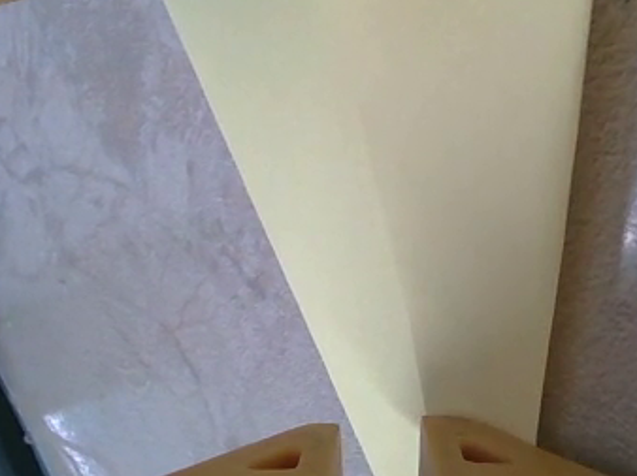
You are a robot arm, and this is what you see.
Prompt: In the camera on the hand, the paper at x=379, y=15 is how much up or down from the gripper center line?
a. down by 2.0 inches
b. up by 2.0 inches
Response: b

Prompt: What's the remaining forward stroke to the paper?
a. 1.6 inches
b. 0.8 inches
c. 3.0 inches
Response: b

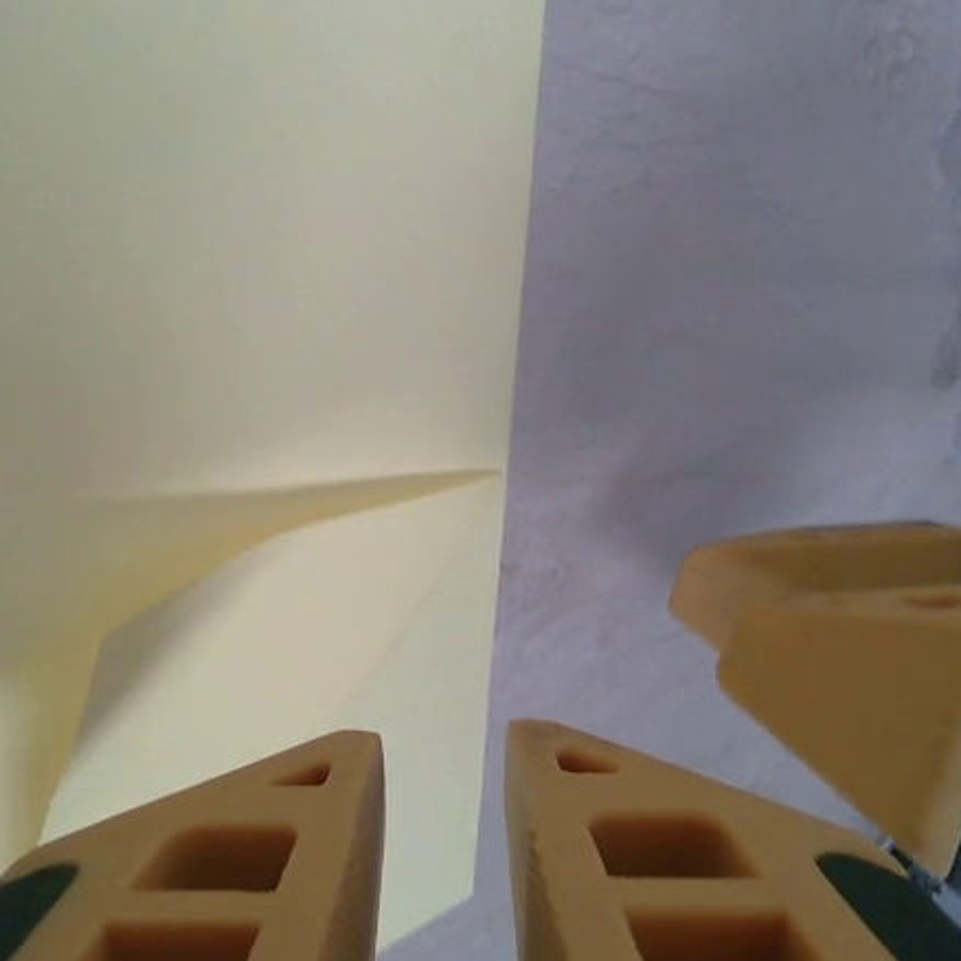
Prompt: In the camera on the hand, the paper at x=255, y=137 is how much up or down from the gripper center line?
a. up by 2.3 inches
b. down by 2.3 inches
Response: a

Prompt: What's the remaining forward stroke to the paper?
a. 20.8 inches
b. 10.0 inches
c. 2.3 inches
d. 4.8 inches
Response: c

